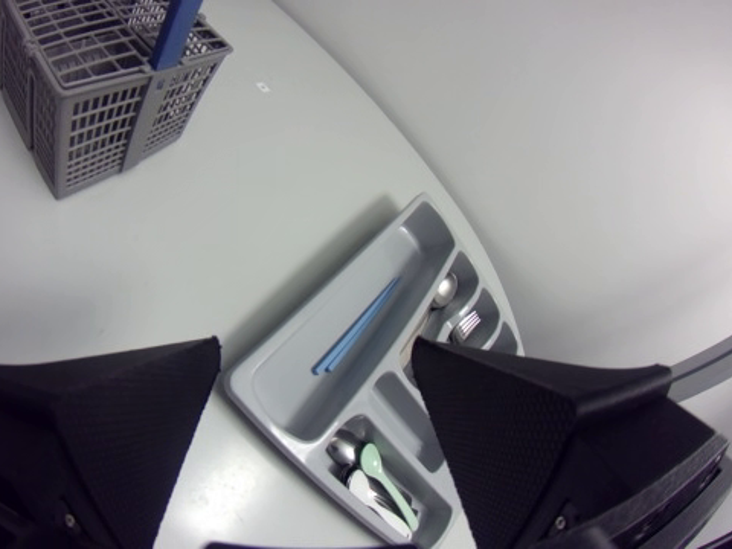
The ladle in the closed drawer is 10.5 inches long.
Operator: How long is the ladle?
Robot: The ladle is 10.5 inches long.
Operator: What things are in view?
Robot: A grey cutlery tray with spoons, a fork and blue chopsticks, a grey basket with a blue handle, and black gripper fingers are on or above a pale table.
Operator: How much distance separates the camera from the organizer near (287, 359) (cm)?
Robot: About 28.8 centimeters from the camera.
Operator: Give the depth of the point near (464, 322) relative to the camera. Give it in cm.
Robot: 48.0 centimeters from the camera.
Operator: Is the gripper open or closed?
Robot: The gripper is open.
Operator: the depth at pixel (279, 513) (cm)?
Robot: It's 22.5 centimeters away.
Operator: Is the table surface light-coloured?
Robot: Yes, it is.
